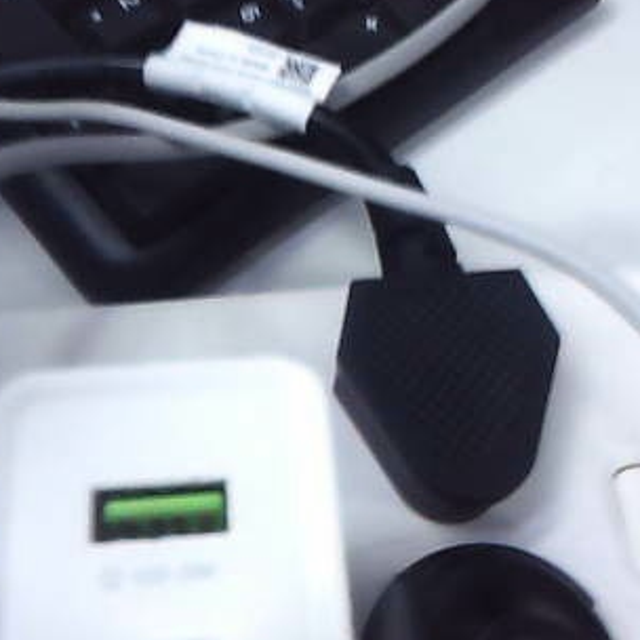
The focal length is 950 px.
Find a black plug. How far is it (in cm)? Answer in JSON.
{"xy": [447, 352], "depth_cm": 14.6}
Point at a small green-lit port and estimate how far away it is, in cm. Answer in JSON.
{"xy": [129, 514], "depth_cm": 8.3}
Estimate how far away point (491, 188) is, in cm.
21.6
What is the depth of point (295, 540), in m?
0.083
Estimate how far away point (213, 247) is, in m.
0.191
